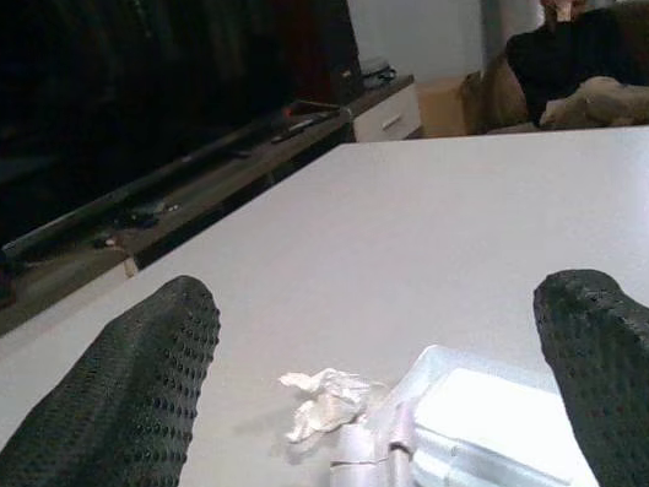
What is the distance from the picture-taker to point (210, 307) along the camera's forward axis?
3.99 inches

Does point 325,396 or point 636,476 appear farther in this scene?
point 325,396

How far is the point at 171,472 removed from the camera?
0.244 feet

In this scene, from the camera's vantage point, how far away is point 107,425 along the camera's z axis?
0.191 feet

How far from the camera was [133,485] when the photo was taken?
6.3 centimetres

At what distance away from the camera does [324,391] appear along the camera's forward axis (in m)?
0.32

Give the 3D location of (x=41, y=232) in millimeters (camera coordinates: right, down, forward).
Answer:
(-615, -23, 1080)

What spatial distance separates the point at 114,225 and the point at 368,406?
103.1 centimetres

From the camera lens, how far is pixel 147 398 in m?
0.07

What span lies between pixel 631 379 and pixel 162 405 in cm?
6.7

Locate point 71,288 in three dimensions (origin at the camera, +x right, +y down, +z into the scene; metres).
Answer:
(-0.512, 0.093, 1.004)

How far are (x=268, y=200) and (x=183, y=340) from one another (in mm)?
782

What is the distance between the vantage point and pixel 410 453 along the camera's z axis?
0.18 metres

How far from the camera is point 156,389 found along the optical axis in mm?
69

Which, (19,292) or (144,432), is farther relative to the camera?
(19,292)

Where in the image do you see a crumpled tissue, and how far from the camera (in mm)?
(324, 398), 316 mm

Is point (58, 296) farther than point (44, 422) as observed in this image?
Yes

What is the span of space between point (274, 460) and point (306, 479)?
0.100 feet
